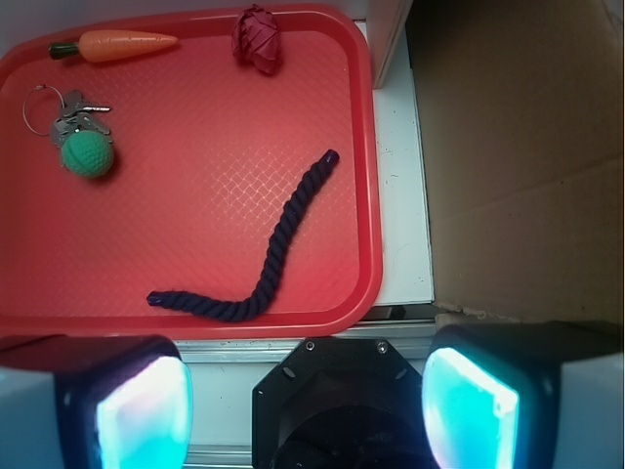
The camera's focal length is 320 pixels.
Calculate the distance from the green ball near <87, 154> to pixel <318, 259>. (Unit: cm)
23 cm
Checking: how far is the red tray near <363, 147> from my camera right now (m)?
0.30 m
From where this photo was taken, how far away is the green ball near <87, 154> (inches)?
11 in
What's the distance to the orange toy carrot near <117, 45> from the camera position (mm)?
312 mm
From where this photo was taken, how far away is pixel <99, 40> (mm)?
310 mm
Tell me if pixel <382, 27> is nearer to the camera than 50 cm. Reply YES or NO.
YES
